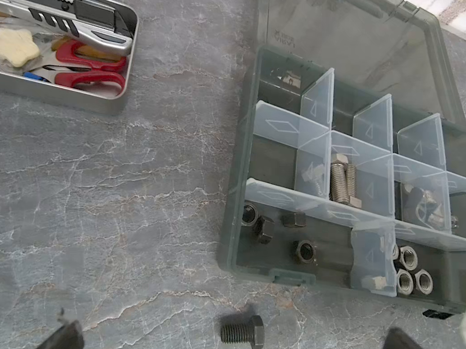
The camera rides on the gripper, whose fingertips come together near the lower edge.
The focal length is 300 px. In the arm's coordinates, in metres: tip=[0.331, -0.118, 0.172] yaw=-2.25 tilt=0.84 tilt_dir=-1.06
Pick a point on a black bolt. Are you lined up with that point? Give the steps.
Black bolt: at (234, 332)
Where the gripper would land, going straight down: (150, 295)
Error right in the picture ≈ 0.065 m
Error up in the picture ≈ -0.027 m
Picture right, in the arm's axes = (cos(yaw), sin(yaw)) = (cos(-2.25), sin(-2.25)) = (-0.628, -0.778)
Picture up, in the arm's axes = (-sin(yaw), cos(yaw)) = (0.778, -0.628)
Move = error right × picture right + error up × picture up = 0.065 × (-0.628, -0.778) + (-0.027) × (0.778, -0.628) = (-0.062, -0.034) m
Goal = tip + move = (0.331, -0.118) + (-0.062, -0.034) = (0.269, -0.152) m
Distance to move = √((-0.062)² + (-0.034)²) = 0.071 m
Lined up (within 0.02 m)? 0.071 ≥ 0.02, so no
